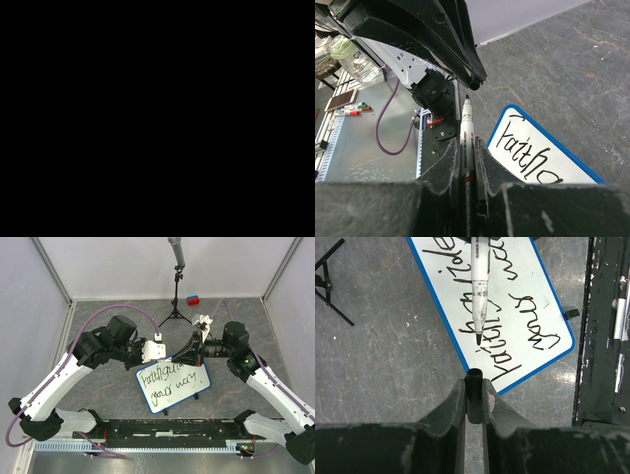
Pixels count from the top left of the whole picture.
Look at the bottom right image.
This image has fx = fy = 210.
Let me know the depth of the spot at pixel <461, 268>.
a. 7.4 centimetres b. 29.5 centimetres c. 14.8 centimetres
b
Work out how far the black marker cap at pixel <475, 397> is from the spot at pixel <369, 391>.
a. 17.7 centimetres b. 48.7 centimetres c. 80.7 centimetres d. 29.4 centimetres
b
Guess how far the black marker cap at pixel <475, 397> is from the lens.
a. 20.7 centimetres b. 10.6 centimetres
b
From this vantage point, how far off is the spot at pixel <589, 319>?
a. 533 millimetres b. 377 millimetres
b
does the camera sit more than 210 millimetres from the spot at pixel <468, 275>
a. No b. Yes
b
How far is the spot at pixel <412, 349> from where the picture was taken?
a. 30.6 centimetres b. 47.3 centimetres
b
